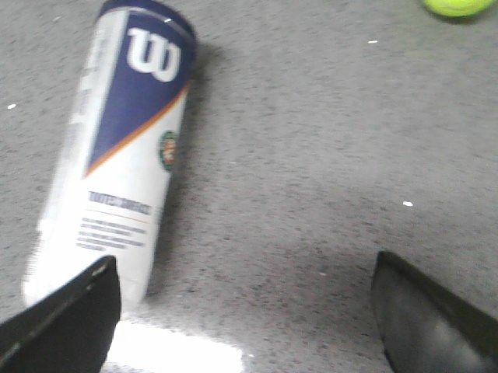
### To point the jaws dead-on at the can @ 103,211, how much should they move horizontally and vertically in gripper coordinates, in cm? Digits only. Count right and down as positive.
-9.1, 3.1

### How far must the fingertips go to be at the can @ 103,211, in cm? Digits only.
14.9

